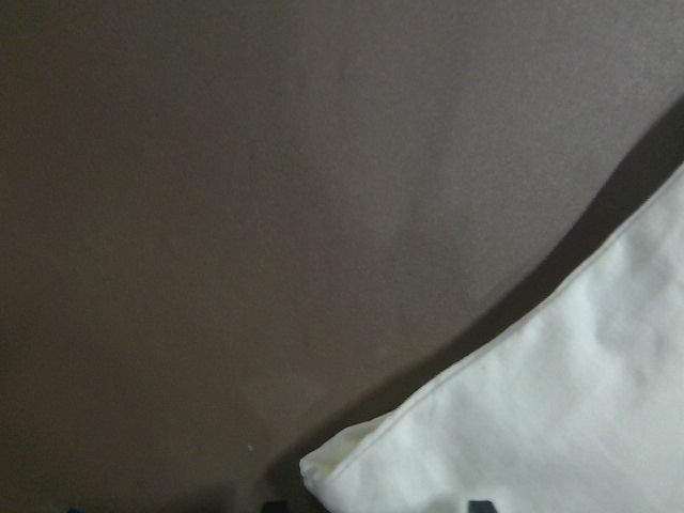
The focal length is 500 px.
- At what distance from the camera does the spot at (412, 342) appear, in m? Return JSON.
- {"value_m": 0.173}
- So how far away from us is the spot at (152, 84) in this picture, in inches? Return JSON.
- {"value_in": 6.2}
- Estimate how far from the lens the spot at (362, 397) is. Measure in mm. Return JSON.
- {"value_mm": 171}
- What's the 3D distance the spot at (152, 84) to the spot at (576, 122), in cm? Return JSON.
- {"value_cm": 14.4}
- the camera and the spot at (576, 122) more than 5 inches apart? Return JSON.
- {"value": true}
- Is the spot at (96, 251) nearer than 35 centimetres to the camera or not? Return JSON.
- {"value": true}
